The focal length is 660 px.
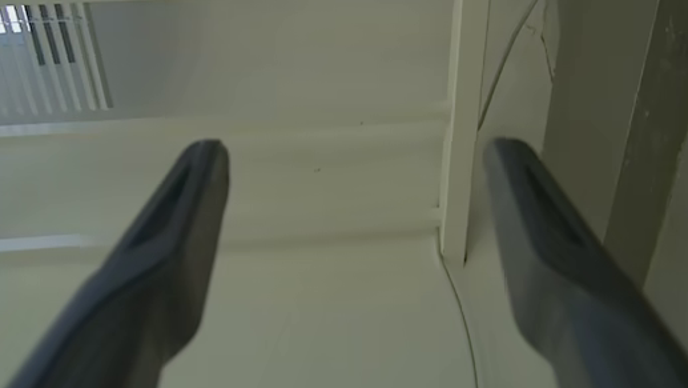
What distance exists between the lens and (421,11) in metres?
1.023

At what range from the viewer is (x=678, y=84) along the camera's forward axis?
73.9 centimetres

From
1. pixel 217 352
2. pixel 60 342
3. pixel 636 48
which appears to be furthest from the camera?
pixel 217 352

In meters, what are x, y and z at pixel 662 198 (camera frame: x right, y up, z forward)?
(0.407, -0.004, 0.837)

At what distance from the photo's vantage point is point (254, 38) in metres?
1.027

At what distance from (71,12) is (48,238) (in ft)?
1.139

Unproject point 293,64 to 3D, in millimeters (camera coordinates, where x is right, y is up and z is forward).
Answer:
(-81, 213, 1051)

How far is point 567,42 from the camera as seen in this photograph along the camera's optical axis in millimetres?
931

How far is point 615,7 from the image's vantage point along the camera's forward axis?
0.780 m

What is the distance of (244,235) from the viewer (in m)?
1.025

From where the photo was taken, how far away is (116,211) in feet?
3.421

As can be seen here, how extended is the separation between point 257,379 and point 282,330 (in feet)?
0.261

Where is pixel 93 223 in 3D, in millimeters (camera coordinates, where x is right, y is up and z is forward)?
(-395, -45, 1040)

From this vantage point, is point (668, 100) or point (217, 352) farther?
point (217, 352)

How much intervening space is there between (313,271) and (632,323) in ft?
3.217

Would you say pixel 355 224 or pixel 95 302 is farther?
pixel 355 224

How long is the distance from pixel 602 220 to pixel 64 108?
82.7cm

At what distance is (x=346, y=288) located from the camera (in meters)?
1.045

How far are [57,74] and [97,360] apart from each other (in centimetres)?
103.1

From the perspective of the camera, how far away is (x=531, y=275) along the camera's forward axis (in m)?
0.086

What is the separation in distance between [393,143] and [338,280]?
239 mm

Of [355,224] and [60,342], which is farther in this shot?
[355,224]

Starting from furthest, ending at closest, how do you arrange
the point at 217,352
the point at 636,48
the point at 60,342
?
1. the point at 217,352
2. the point at 636,48
3. the point at 60,342
